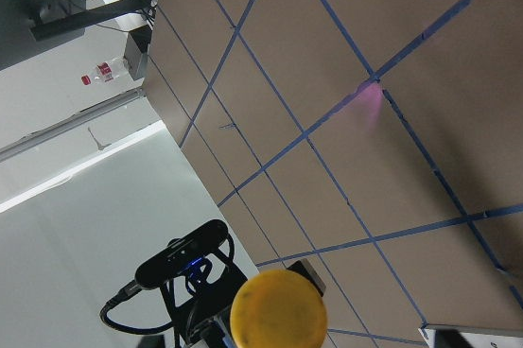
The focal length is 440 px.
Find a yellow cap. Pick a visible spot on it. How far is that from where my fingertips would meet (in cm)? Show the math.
Where the fingertips would meet: at (297, 341), depth ≈ 16.0 cm
Yellow cap: at (278, 322), depth ≈ 18.7 cm
Forward = object depth − fingertip depth = 18.7 − 16.0 = 2.7 cm
Right of the fingertips ≈ -0.6 cm
Down from the fingertips ≈ 0.2 cm
Distance = √(forward² + right² + down²) = √(2.7² + (-0.6)² + 0.2²) = 2.8 cm
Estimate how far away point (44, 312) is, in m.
2.142
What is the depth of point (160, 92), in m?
1.377
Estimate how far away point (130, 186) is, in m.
2.420
